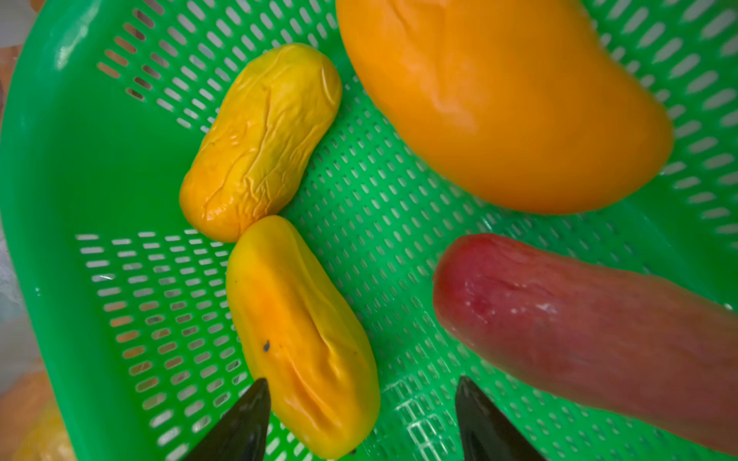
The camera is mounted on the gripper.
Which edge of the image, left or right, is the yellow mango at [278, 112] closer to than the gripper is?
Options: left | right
left
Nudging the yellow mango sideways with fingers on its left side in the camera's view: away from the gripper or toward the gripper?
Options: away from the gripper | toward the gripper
toward the gripper
